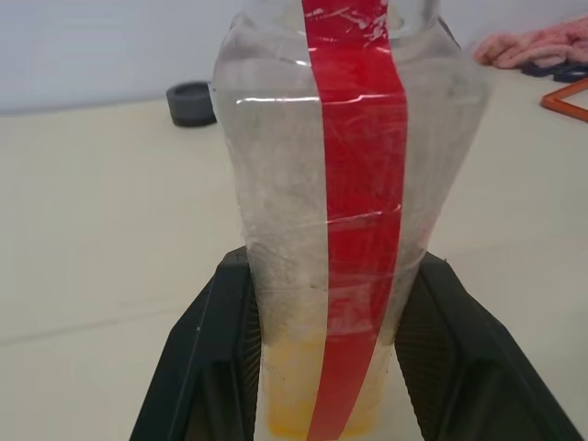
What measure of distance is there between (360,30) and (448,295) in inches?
1.94

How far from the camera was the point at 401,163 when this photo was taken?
0.060 meters

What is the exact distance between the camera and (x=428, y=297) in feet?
0.221

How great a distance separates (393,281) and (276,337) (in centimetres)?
2.7

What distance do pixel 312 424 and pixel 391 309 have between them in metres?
0.042

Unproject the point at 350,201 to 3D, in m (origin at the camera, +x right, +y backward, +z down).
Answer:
(0.009, -0.061, -0.003)

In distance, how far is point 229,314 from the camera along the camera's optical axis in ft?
0.208

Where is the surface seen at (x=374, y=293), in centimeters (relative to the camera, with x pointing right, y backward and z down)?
(1.5, -7.0, 1.4)

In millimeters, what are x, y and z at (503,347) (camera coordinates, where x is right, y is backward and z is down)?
(36, -64, 22)

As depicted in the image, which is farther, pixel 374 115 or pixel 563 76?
pixel 563 76

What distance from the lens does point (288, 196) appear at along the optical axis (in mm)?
63

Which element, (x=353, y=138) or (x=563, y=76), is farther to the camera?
(x=563, y=76)

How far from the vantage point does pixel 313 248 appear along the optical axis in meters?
0.065

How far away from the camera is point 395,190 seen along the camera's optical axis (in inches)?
2.43

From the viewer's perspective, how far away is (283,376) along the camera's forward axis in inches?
3.27

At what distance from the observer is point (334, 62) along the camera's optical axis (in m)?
0.061

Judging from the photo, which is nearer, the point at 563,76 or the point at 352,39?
the point at 352,39

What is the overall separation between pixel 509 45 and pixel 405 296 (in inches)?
25.14

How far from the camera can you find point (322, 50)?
6.1 centimetres

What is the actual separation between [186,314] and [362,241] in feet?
0.113

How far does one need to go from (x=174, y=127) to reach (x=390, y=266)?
17.76 inches
